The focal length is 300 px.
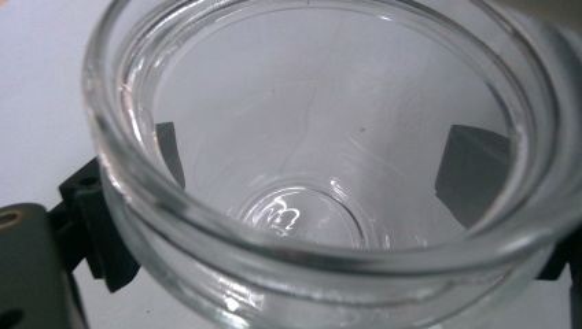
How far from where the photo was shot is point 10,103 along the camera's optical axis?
0.220 meters

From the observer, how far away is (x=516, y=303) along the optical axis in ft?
0.592

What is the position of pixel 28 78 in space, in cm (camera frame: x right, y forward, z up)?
(-20.7, 23.3, 6.8)

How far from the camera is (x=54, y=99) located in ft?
0.738

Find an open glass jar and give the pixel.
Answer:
(323, 170)

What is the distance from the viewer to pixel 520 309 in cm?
17.9

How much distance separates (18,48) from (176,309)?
256 millimetres

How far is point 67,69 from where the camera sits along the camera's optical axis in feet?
0.790

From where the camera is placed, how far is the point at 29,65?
0.785ft

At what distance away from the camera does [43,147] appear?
0.204m

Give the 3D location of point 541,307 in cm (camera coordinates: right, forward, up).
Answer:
(15.3, 18.1, -8.7)

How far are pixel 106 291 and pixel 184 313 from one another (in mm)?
46

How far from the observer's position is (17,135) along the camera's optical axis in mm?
207
